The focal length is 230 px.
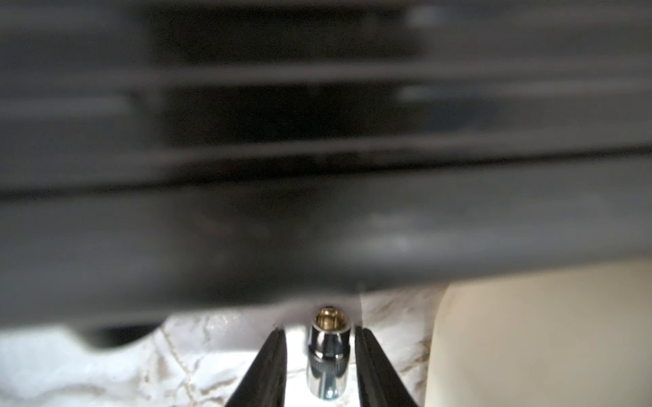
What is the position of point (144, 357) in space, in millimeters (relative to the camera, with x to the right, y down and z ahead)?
(-72, 56, 93)

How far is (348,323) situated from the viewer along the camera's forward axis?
92mm

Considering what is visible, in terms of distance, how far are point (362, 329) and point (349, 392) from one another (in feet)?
0.134

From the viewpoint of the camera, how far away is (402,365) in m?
0.107

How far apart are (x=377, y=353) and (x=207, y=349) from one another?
69 millimetres

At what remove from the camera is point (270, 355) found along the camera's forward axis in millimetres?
77

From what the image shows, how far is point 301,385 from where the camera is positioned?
104 mm

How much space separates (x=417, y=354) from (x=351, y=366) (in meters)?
0.031

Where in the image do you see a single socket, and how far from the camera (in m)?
[328, 351], 0.085 m

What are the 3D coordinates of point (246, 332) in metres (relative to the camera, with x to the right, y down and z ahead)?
(-0.031, 0.047, 0.095)

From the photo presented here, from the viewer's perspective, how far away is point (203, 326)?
0.092 meters

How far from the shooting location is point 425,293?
0.324 feet

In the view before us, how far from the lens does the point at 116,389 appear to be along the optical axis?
0.095 meters

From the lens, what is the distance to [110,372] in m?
0.093
